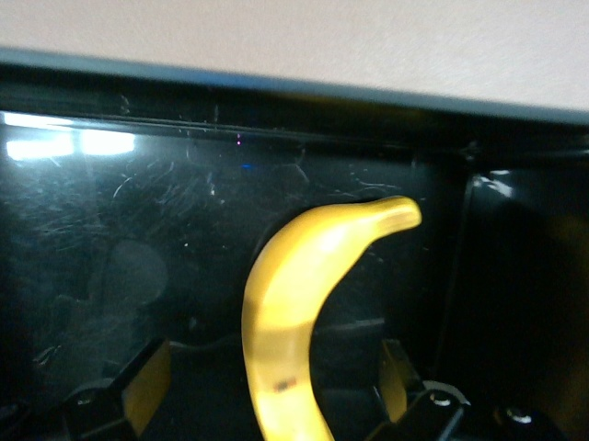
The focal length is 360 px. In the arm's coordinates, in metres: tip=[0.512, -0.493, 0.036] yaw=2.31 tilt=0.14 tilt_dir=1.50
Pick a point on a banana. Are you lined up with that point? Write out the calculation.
Banana: at (294, 313)
Spot straight below the gripper: (275, 358)
Gap right in the picture ≈ 0.010 m
Gap up in the picture ≈ 0.022 m
Picture right, in the arm's axes = (cos(yaw), sin(yaw)) = (cos(2.31), sin(2.31)) = (-0.674, 0.739)
Picture up, in the arm's axes = (-sin(yaw), cos(yaw)) = (-0.739, -0.674)
Move = gap right × picture right + gap up × picture up = 0.010 × (-0.674, 0.739) + 0.022 × (-0.739, -0.674) = (-0.023, -0.007) m
Goal = tip + move = (0.512, -0.493) + (-0.023, -0.007) = (0.489, -0.500) m
Distance to move = √((-0.023)² + (-0.007)²) = 0.024 m
Lined up (within 0.02 m)? 0.024 ≥ 0.02, so no
